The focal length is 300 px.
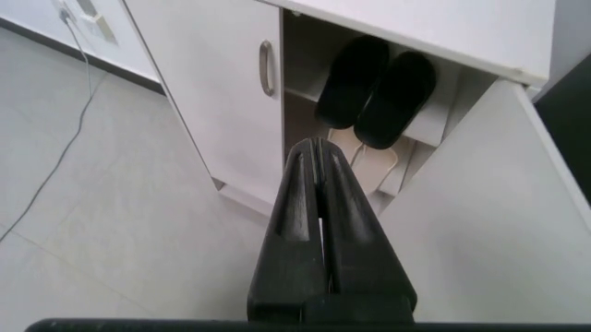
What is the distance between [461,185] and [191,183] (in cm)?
103.3

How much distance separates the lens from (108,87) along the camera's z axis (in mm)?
1425

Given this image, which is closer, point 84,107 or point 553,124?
point 553,124

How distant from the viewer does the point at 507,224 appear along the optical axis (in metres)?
0.332

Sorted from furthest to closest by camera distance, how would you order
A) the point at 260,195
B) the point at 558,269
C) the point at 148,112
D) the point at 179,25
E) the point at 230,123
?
the point at 148,112, the point at 260,195, the point at 230,123, the point at 179,25, the point at 558,269

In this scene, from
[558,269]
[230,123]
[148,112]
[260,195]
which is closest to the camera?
[558,269]

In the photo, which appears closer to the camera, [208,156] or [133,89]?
[208,156]

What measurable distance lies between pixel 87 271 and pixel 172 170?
0.469 meters

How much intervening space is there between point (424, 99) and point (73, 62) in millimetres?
1668

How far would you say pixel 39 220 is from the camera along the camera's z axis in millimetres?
1171

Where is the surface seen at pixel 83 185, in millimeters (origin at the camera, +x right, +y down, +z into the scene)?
(-856, 90, 1227)

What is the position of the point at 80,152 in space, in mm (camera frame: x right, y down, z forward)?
(-910, -47, 1289)

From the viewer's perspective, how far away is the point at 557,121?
53.8 centimetres

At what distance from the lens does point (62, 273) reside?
1.090 m

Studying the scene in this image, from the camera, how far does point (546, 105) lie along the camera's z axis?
59.9cm

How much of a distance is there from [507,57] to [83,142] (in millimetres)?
1507

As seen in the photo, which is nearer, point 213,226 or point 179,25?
point 179,25

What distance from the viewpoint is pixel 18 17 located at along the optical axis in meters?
1.449

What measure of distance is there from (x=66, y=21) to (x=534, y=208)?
1.657 metres

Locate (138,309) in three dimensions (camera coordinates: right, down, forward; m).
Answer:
(-0.534, 0.503, 1.037)

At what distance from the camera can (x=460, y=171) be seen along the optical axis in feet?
1.376

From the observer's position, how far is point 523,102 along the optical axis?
0.307 meters

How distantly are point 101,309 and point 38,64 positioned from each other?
124.7 cm
